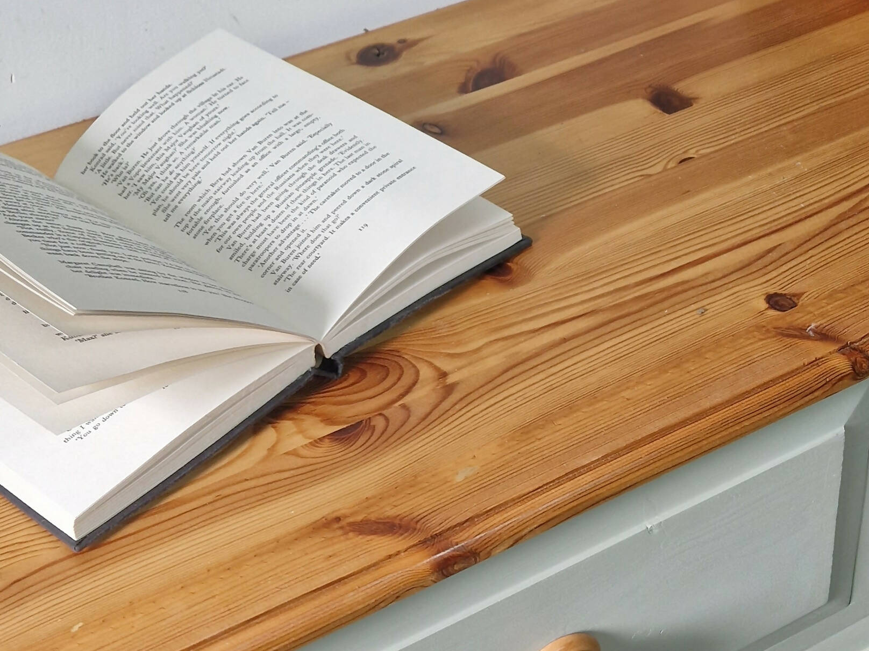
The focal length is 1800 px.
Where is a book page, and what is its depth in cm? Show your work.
Position in the image: (268, 176)
Endpoints: (87, 134), (448, 215)
Size in pixels = sqrt((448 - 87)^2 + (215 - 134)^2) = 370 px
Physical size: about 15.9 cm
Distance = focal length * physical size / size in pixels = 1800 * 15.9 / 370 = 77.4 cm
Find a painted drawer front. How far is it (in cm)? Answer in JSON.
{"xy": [472, 649], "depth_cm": 71.8}
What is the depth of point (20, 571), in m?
0.67
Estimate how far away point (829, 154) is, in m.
0.84
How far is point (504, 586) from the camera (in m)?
0.71
